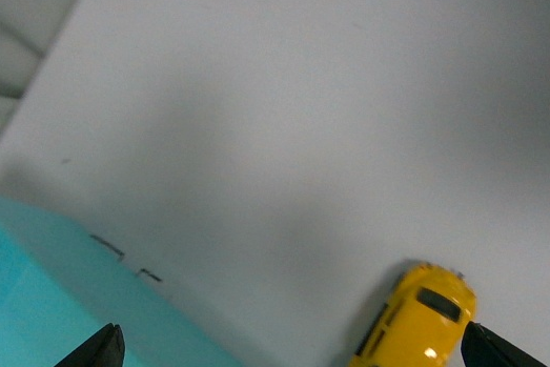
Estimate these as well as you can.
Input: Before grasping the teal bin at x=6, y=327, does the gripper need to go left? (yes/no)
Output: Yes
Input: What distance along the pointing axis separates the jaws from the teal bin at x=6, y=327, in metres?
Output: Around 0.195 metres forward.
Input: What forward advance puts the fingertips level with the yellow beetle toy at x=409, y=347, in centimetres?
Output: 8.7 centimetres forward.
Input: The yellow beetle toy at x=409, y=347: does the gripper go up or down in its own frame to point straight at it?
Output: The gripper should go down.
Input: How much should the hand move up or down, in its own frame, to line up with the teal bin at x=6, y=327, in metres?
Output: Go 0.176 metres down.
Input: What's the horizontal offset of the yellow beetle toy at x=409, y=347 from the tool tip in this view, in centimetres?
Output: Estimate: 7.8 centimetres to the right.
